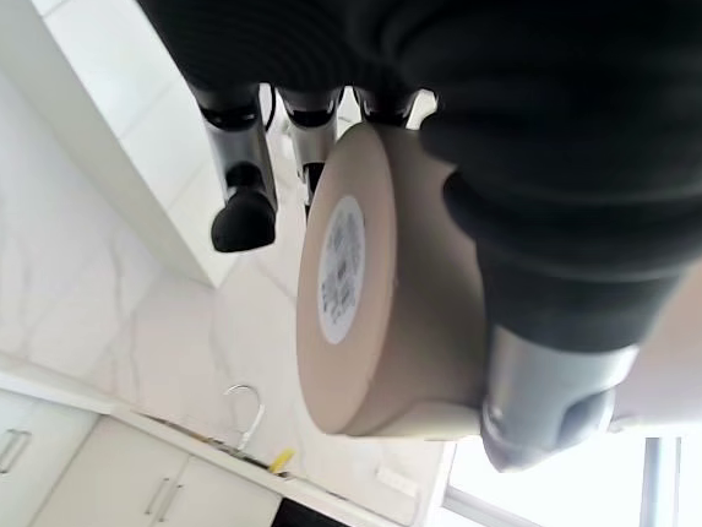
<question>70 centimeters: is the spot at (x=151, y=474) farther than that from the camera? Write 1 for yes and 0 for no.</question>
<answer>1</answer>
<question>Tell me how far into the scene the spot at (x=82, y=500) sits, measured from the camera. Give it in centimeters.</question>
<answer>Approximately 145.4 centimeters.</answer>
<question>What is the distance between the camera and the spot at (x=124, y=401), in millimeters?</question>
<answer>Approximately 2142 millimeters.</answer>
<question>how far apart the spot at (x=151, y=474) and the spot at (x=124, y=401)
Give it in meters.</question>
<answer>They're about 0.798 meters apart.</answer>
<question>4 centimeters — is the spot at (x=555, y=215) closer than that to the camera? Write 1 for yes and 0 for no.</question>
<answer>0</answer>
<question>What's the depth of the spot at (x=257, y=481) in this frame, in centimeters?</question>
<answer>149.3 centimeters or so.</answer>
